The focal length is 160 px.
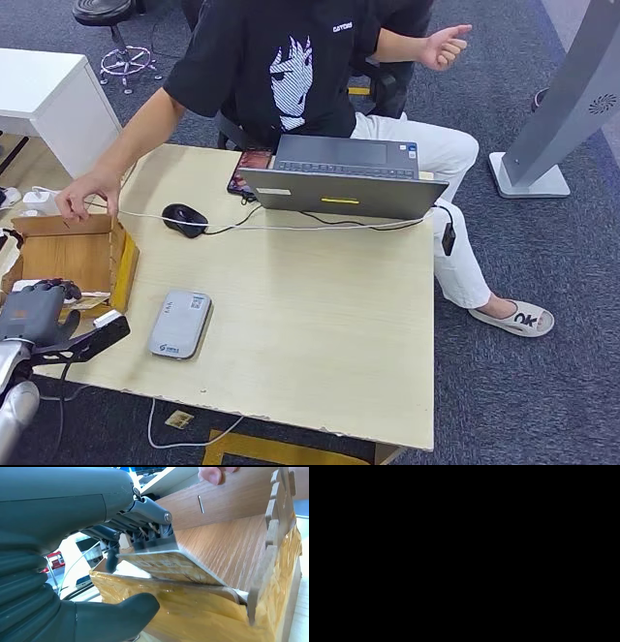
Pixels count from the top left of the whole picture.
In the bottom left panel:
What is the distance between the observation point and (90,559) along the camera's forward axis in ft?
2.06

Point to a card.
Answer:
(171, 567)

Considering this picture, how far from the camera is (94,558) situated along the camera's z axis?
629mm
